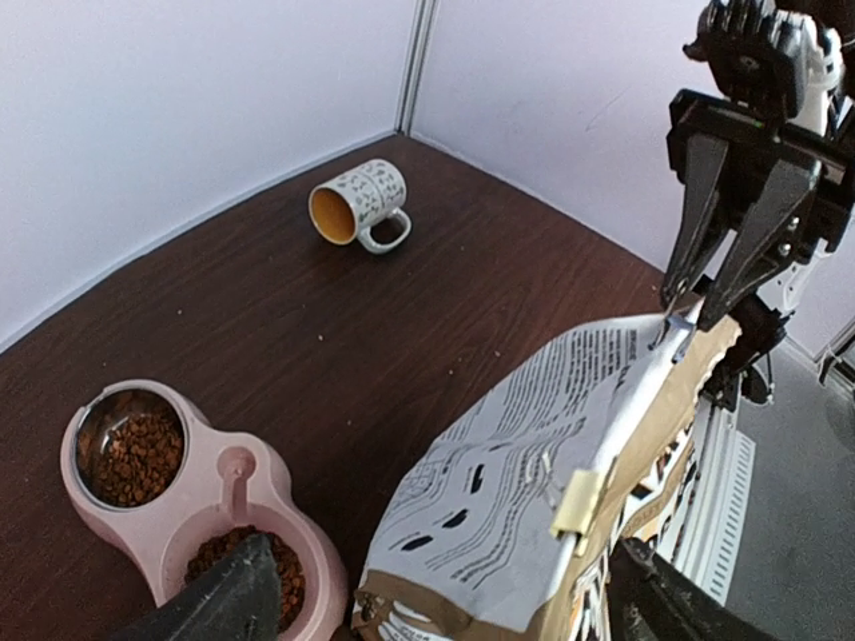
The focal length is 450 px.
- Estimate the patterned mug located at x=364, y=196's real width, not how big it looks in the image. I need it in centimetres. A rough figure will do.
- About 13 centimetres, judging by the image.
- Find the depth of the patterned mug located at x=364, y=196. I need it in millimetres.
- Around 560 millimetres.
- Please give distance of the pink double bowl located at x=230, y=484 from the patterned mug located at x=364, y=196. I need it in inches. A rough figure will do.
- My estimate is 15 inches.
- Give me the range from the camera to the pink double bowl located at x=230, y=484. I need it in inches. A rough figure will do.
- It's about 13 inches away.
